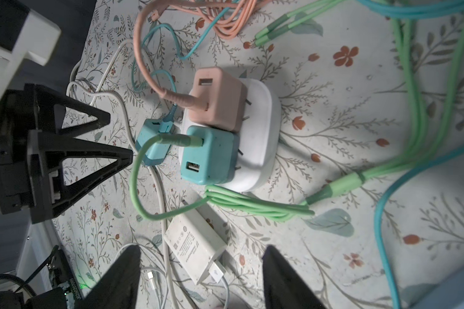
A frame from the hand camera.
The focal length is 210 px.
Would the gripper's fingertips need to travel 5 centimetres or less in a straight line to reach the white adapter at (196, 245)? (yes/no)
no
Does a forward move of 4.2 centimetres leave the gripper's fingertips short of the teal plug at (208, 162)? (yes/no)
yes
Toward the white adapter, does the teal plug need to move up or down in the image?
down
